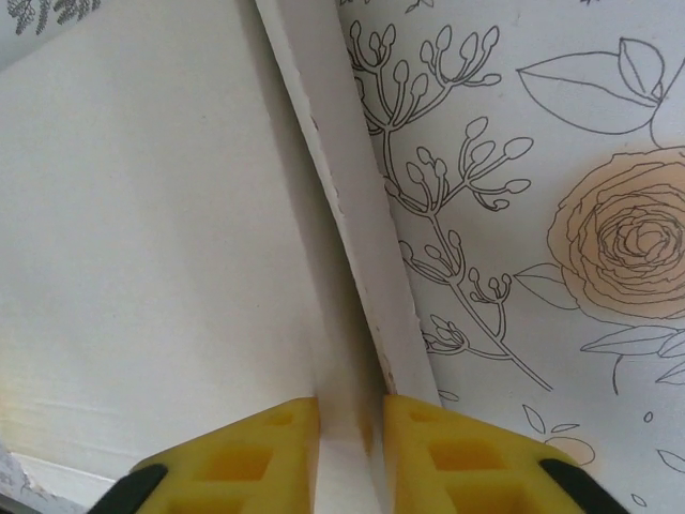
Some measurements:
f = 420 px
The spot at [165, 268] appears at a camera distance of 11.4 cm.
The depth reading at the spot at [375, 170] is 10.0 cm.
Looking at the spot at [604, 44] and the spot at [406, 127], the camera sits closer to the spot at [604, 44].
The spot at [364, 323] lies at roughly 10.0 cm from the camera.
